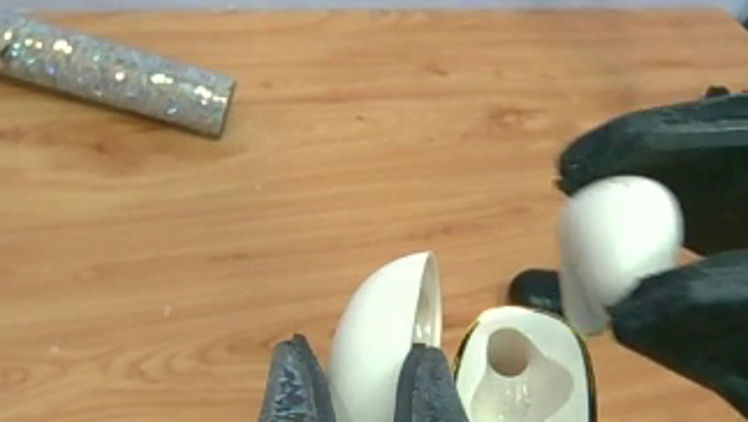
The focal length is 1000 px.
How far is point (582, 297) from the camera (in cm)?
12.8
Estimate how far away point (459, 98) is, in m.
0.776
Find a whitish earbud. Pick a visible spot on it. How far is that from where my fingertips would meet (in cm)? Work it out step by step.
Where the fingertips would meet: at (374, 368), depth: about 14.9 cm
Whitish earbud: at (621, 230), depth: about 12.1 cm
Ahead = object depth - fingertip depth = 12.1 - 14.9 = -2.8 cm
Right of the fingertips: about 3.0 cm
Down from the fingertips: about -2.0 cm
Straight-line distance = sqrt(ahead^2 + right^2 + down^2) = sqrt((-2.8)^2 + 3.0^2 + (-2.0)^2) = 4.6 cm
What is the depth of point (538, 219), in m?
0.694
